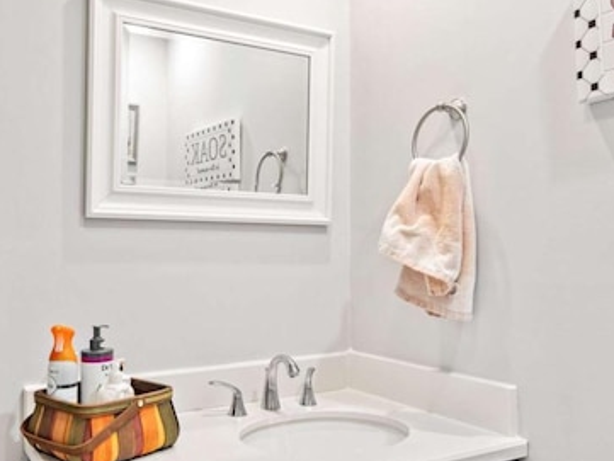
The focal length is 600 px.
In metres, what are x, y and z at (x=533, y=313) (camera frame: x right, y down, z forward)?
(0.49, 0.19, 1.39)

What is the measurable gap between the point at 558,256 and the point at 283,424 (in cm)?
76

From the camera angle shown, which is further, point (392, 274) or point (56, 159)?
point (392, 274)

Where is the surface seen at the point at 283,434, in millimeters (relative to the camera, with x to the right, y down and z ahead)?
(-64, 525, 1521)

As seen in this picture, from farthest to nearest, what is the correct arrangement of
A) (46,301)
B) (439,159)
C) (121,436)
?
(439,159), (46,301), (121,436)

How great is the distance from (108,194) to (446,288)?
0.85 meters

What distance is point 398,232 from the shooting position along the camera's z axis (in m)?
1.50

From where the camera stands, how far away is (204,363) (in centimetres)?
157

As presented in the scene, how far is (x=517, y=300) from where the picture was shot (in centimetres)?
142

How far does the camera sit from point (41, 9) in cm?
137

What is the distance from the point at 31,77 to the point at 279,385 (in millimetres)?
1038

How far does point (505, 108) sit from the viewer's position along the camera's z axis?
1456mm

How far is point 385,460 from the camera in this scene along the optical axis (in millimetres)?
1209

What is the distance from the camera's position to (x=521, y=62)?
4.70 ft

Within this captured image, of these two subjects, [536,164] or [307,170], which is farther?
[307,170]

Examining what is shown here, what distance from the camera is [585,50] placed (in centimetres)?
129

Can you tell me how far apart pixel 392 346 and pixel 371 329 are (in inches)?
3.6

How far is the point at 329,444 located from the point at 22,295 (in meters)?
0.83

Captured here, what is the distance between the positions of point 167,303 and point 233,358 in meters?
0.25

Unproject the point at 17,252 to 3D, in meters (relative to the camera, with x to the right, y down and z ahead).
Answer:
(-0.67, 0.05, 1.31)

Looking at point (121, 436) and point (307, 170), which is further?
point (307, 170)

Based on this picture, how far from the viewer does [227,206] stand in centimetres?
163

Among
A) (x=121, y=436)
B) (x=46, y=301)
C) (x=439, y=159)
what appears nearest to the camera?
(x=121, y=436)
